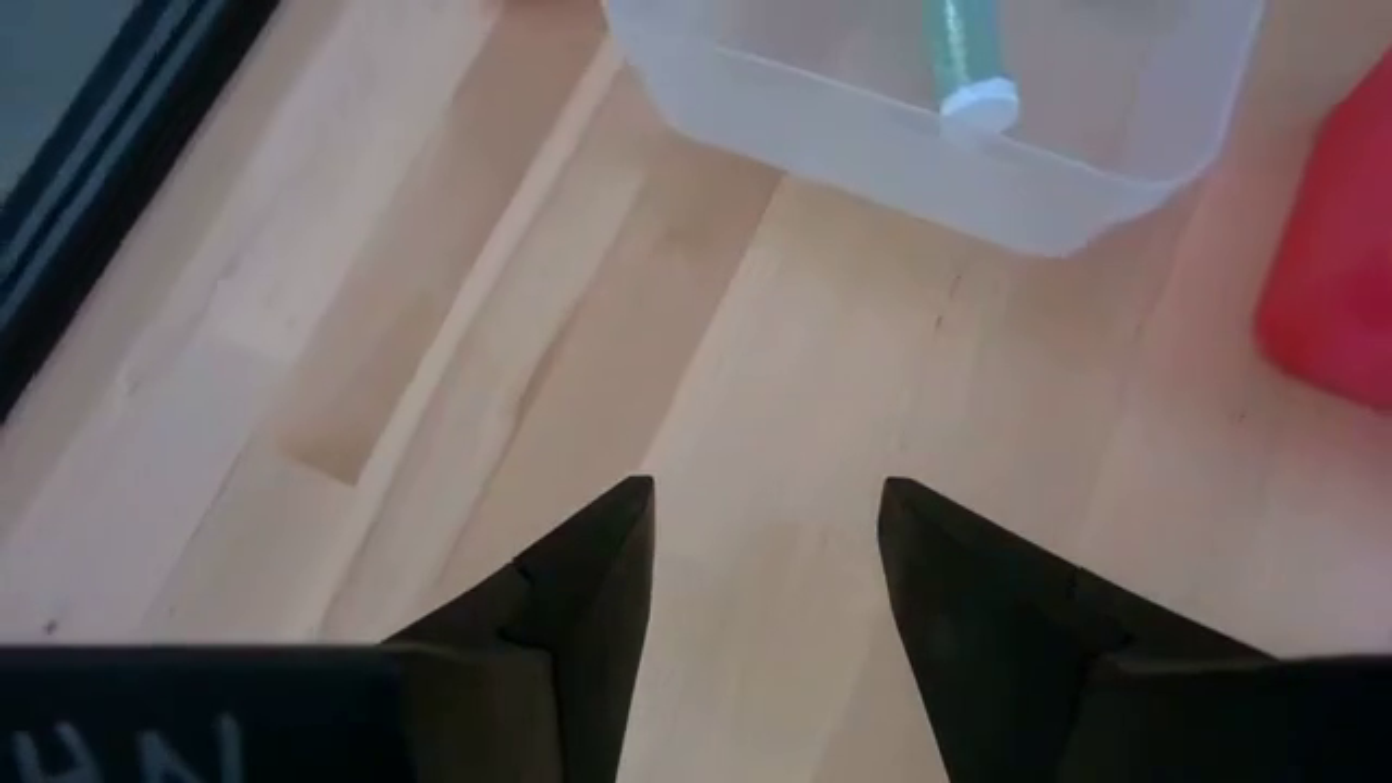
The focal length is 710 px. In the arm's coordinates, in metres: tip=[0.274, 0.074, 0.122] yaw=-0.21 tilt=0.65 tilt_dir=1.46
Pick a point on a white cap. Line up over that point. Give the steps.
White cap: pixel (984, 105)
Where the gripper would land: (763, 569)
Gap right in the picture ≈ 0.079 m
Gap up in the picture ≈ 0.152 m
Picture right, in the arm's axes = (cos(yaw), sin(yaw)) = (cos(-0.21), sin(-0.21)) = (0.978, -0.208)
Picture up, in the arm's axes = (-sin(yaw), cos(yaw)) = (0.208, 0.978)
Move = gap right · picture right + gap up · picture up = 0.079 · (0.978, -0.208) + 0.152 · (0.208, 0.978) = (0.109, 0.132) m
Target = tip + move = (0.274, 0.074) + (0.109, 0.132) = (0.383, 0.206) m
Distance to move = √(0.109² + 0.132²) = 0.171 m
Lined up already (within 0.02 m)? 0.171 ≥ 0.02, so no
